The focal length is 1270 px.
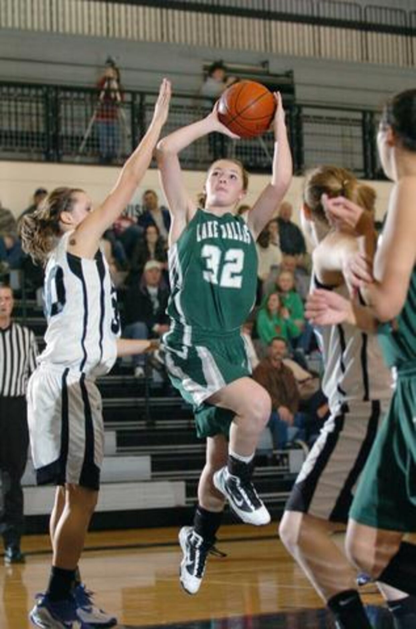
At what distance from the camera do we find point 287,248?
640 inches

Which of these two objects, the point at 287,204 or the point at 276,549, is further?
the point at 287,204

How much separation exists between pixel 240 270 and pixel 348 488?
222cm

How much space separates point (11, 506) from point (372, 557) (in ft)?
19.8

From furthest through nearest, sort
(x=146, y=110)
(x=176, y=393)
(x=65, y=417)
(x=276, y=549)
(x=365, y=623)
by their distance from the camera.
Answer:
1. (x=146, y=110)
2. (x=176, y=393)
3. (x=276, y=549)
4. (x=65, y=417)
5. (x=365, y=623)

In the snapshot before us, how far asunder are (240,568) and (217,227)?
3.21 meters

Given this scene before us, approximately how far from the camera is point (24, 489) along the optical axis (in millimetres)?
11867

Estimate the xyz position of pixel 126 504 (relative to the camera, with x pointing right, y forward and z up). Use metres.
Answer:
(-0.79, 12.27, -1.84)

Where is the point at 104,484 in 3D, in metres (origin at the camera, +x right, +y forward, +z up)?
(-1.00, 12.28, -1.64)

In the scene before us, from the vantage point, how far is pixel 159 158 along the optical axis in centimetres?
678

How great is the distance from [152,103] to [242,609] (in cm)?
1151

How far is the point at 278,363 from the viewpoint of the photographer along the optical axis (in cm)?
1325

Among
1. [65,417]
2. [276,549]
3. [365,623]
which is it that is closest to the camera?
[365,623]

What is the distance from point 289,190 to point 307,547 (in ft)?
43.4

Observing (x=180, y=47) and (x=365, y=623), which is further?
(x=180, y=47)

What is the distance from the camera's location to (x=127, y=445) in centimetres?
1334

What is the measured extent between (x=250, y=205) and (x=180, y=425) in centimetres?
418

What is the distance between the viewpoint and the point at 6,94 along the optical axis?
16422 millimetres

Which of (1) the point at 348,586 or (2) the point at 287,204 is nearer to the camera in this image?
(1) the point at 348,586

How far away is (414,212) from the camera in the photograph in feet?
13.2

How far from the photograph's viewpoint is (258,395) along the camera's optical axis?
6422mm

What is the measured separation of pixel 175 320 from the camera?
265 inches

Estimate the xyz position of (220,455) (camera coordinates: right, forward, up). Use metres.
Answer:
(0.07, 6.89, -0.76)
